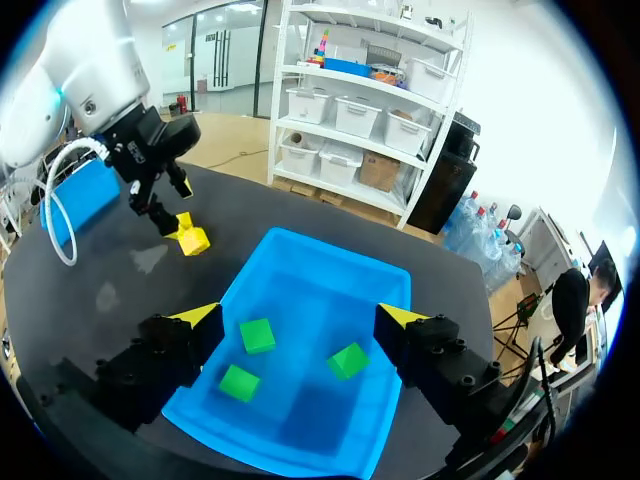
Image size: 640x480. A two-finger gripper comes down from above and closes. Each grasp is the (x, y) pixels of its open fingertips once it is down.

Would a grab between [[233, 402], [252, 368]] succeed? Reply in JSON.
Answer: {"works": true}

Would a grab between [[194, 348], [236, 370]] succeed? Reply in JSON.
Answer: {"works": false, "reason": "finger_hits_object"}

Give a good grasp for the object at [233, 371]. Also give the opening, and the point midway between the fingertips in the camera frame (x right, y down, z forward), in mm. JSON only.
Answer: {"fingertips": [[219, 372], [266, 396]], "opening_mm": 54, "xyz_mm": [-66, 154, 166]}

